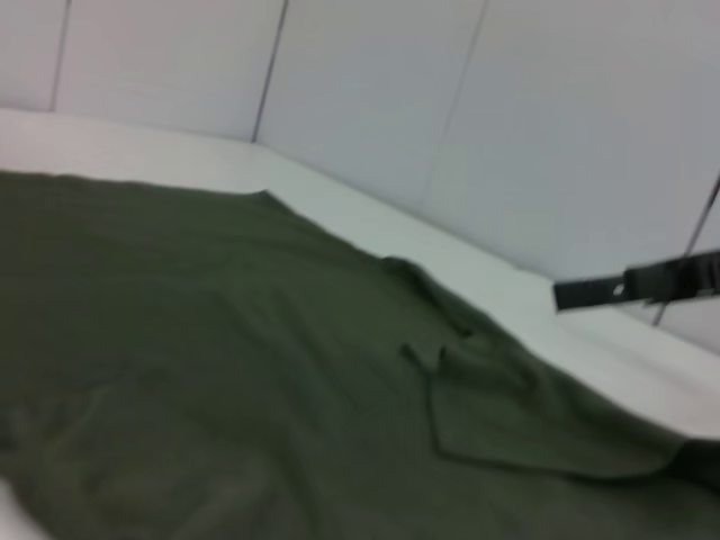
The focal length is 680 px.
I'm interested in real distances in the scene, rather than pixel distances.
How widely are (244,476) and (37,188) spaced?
1.422 ft

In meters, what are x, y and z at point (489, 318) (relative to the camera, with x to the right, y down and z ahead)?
(0.119, 0.038, 0.594)

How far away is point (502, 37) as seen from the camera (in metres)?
0.973

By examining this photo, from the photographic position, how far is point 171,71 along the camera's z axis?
3.613ft

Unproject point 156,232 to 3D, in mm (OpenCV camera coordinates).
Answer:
(-176, -38, 619)

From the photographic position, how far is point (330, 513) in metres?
0.309

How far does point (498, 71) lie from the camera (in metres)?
0.978

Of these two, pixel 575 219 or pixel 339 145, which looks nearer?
pixel 575 219

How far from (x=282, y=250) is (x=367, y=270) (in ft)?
0.288

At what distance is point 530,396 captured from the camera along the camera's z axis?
495mm

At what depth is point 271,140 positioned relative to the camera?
126.9cm

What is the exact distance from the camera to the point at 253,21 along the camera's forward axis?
1.185m

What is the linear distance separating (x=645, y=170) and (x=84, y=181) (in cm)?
65.5

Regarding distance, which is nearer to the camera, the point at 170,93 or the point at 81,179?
the point at 81,179

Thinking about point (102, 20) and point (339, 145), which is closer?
point (102, 20)

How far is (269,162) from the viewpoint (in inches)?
44.74

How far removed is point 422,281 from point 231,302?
221 millimetres

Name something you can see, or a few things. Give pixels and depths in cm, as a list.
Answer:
- shirt [226, 339]: 45.1 cm
